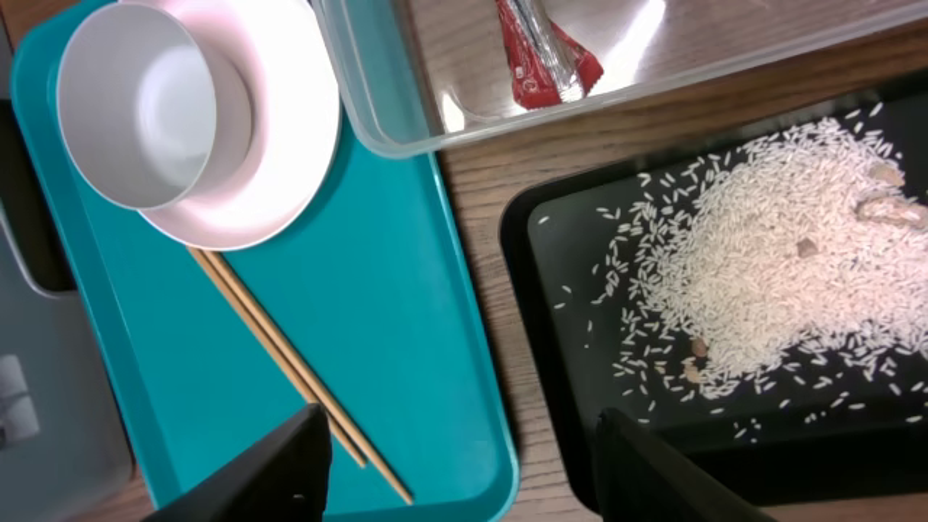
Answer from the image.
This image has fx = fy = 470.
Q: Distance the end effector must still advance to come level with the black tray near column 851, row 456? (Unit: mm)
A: 114 mm more.
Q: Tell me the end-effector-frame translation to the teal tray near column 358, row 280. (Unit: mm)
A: Move 69 mm left, 72 mm down and 207 mm forward.
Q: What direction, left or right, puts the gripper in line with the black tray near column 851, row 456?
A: I'm going with right.
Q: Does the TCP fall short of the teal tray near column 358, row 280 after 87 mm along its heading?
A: yes
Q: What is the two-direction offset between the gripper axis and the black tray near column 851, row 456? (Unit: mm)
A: Move 210 mm right and 130 mm down.
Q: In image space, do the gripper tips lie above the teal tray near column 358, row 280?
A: No.
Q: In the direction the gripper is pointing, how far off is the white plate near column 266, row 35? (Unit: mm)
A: Still 255 mm.
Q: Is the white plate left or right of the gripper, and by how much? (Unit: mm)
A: That's 125 mm left.
